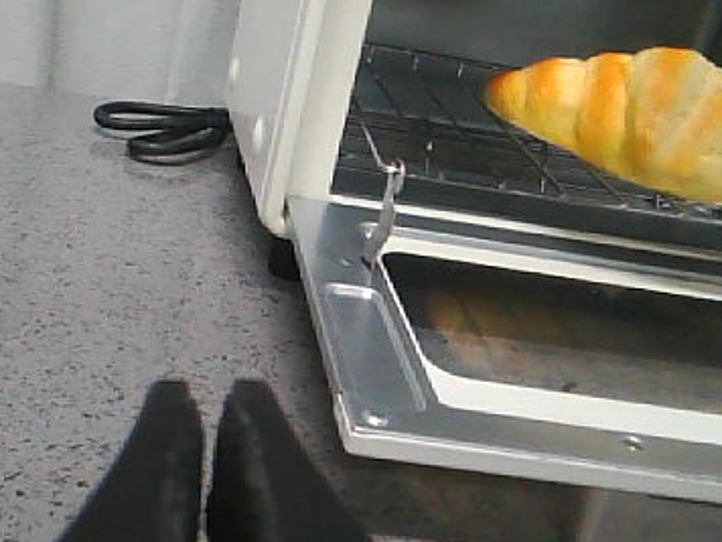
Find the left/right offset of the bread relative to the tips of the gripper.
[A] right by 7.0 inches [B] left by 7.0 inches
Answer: A
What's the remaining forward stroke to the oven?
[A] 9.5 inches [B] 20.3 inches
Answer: A
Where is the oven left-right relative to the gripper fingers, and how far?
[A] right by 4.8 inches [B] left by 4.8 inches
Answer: A
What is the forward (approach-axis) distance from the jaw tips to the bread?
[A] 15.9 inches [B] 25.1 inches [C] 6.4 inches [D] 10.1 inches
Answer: D
